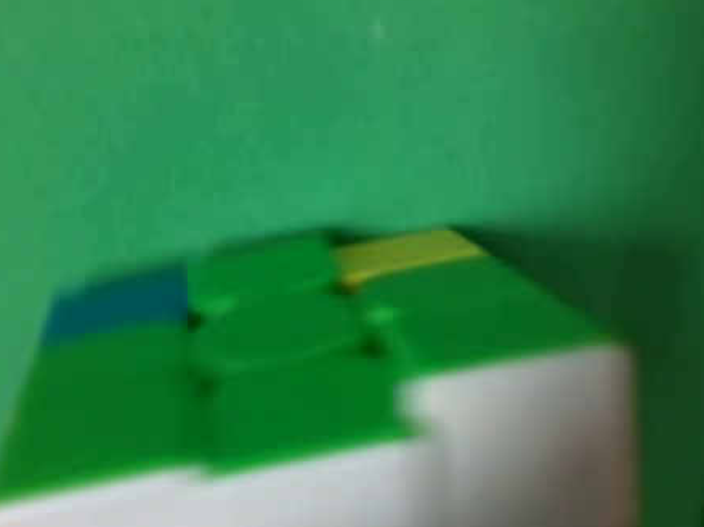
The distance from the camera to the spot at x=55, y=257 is 14 centimeters.
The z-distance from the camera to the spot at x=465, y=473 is 9 centimeters.
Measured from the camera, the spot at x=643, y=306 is 15 centimeters away.
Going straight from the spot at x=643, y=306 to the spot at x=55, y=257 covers 9 centimeters.
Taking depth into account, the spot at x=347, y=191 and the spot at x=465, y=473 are 6 centimeters apart.
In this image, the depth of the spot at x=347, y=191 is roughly 14 centimeters.
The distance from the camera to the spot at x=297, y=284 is 12 centimeters.
